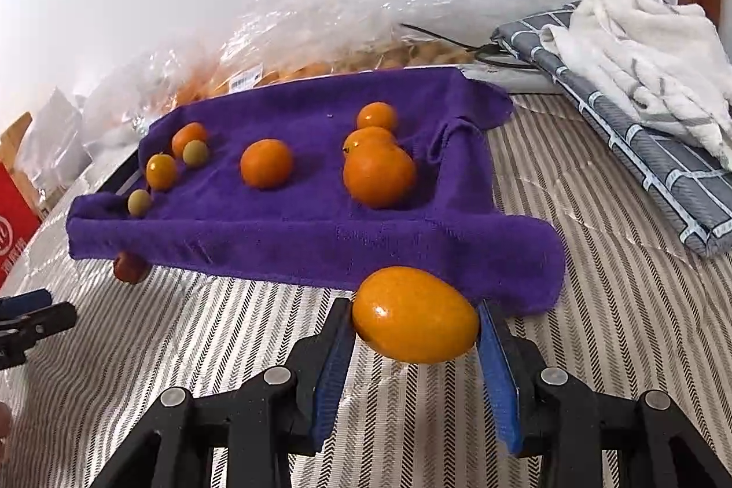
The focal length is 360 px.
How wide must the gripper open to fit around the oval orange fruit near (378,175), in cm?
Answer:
My estimate is 4.1 cm.
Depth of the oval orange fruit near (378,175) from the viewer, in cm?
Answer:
The oval orange fruit near (378,175) sits about 19.2 cm away.
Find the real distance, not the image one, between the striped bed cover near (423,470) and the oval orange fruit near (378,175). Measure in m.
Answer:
The distance is about 0.146 m.
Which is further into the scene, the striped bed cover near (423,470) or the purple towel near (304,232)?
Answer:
That's the purple towel.
